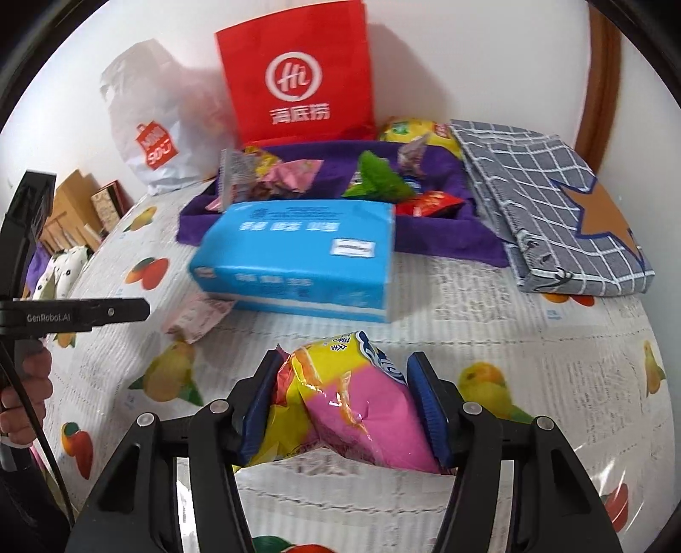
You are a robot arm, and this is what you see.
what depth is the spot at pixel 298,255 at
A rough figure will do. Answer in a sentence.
From the viewpoint of this photo, the spot at pixel 298,255 is 17 cm away.
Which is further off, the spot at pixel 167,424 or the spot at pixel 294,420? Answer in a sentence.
Of the two, the spot at pixel 167,424 and the spot at pixel 294,420, the farther is the spot at pixel 294,420.
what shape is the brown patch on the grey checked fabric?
a star
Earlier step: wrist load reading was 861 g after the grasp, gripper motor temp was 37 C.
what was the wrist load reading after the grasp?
The wrist load reading was 861 g.
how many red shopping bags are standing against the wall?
one
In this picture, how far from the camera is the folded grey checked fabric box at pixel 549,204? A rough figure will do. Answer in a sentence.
From where the picture was taken, the folded grey checked fabric box at pixel 549,204 is about 25 cm away.
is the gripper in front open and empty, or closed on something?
closed on a packet
